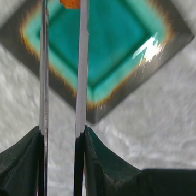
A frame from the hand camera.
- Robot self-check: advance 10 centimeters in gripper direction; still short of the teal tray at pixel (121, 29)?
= Yes.
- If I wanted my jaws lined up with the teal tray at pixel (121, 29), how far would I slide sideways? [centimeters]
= 7.7 to the right
